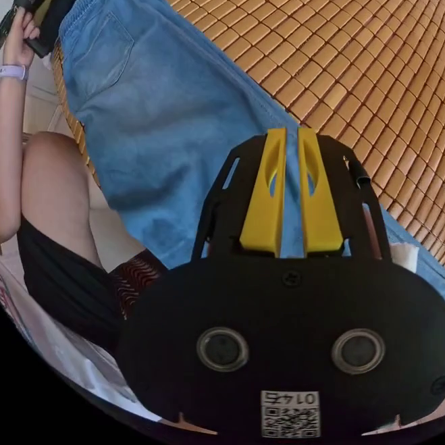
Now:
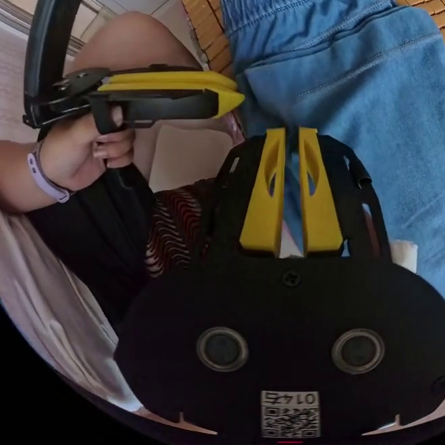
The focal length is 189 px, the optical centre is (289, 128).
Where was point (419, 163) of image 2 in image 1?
hidden
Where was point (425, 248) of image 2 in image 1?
hidden
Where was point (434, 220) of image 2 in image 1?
hidden
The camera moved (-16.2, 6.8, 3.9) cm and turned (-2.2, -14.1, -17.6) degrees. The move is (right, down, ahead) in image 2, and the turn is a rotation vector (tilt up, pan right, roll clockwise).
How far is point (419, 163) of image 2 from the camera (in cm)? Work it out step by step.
In image 1: hidden, so can't triangulate
Depth by eye: about 16.9 cm
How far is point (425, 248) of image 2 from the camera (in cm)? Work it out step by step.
In image 1: hidden, so can't triangulate
Depth by eye: about 15.7 cm
